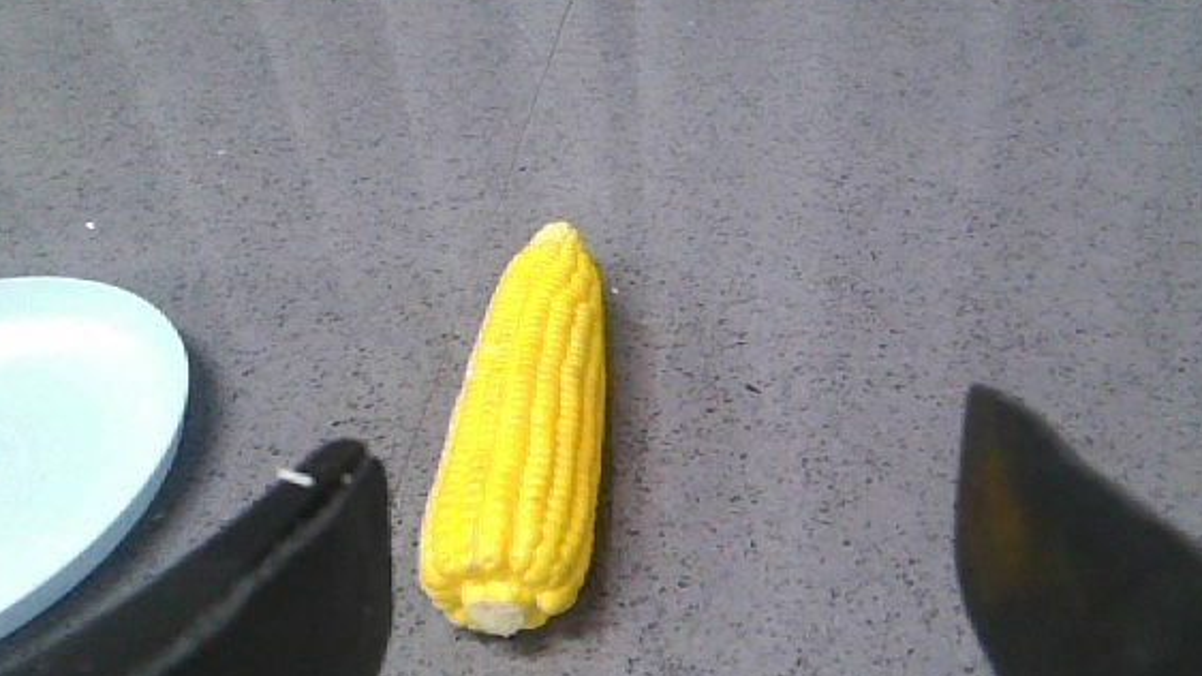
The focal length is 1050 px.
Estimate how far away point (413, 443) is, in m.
0.39
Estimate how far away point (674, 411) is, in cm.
39.3
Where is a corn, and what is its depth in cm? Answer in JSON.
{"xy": [505, 542], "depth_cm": 29.9}
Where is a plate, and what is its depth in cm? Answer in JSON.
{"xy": [82, 362], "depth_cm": 41.9}
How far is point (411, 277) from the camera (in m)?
0.46
